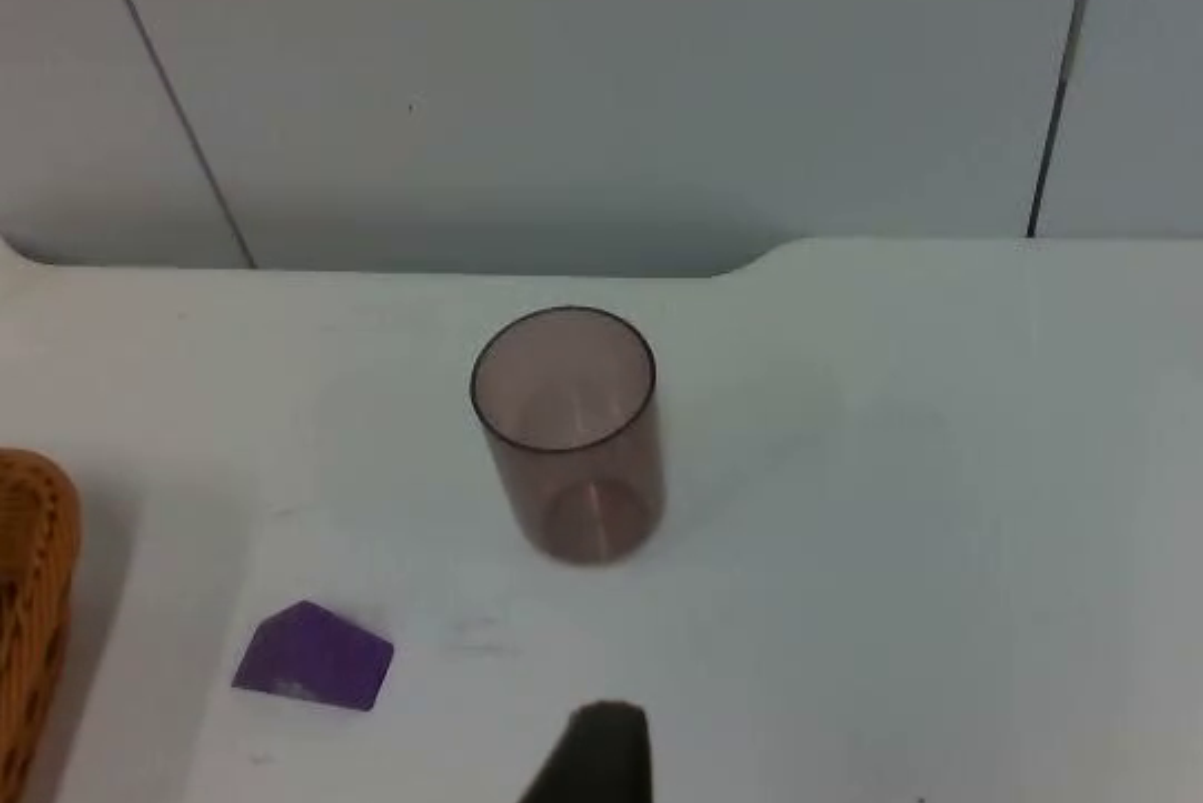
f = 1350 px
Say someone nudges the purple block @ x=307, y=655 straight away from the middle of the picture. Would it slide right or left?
left
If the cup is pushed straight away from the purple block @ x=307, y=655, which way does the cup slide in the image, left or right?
right
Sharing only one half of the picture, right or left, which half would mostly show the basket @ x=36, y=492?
left
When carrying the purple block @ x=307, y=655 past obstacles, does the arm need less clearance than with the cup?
yes
